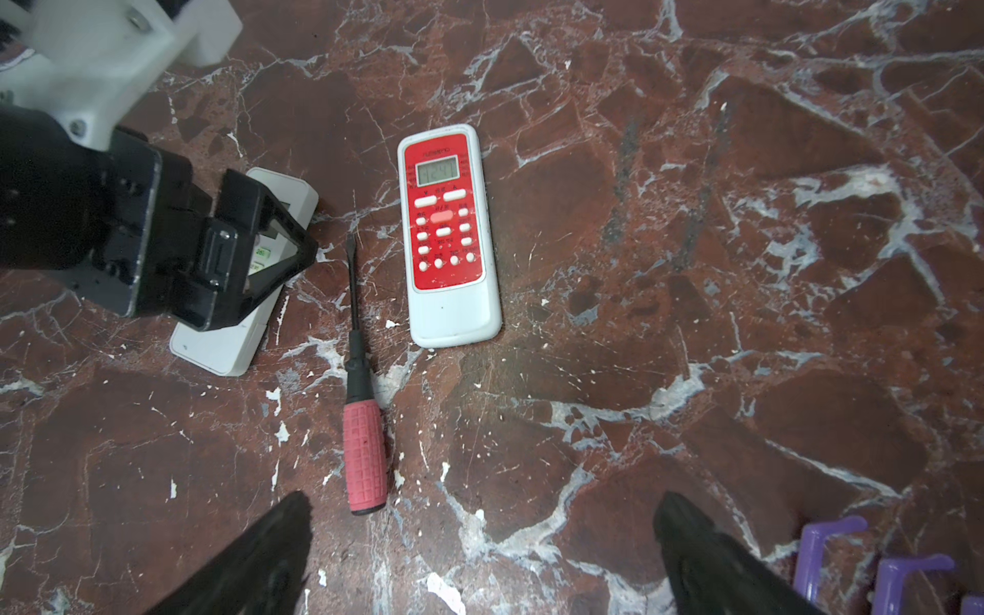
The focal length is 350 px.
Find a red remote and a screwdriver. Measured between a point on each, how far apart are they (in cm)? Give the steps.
Red remote: pixel (450, 234), depth ≈ 21.0 cm
Screwdriver: pixel (362, 405), depth ≈ 19.9 cm
Gap in the image plane ≈ 10.6 cm
Depth gap = 21.0 - 19.9 = 1.1 cm
Straight-line distance = √(gap in the image plane² + depth gap²) = √(10.6² + 1.1²) = 10.7 cm
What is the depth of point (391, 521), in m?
0.20
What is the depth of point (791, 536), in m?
0.17
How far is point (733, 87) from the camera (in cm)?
21.7
